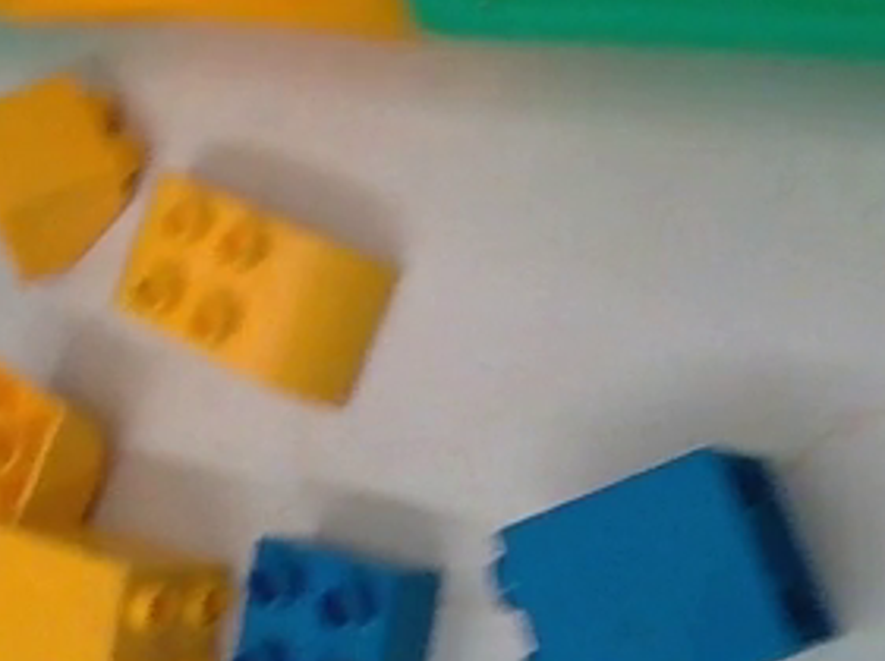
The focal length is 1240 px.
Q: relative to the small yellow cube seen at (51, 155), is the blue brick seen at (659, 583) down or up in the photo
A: Down
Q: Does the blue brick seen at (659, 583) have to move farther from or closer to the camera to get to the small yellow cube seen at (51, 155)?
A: Farther
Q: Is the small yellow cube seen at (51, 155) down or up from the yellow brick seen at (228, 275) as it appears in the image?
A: Up
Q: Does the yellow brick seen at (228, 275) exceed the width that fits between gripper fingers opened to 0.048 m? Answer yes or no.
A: No
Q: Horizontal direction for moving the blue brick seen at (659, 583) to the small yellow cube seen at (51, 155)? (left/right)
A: Left
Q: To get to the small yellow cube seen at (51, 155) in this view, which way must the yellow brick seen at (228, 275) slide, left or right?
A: Left
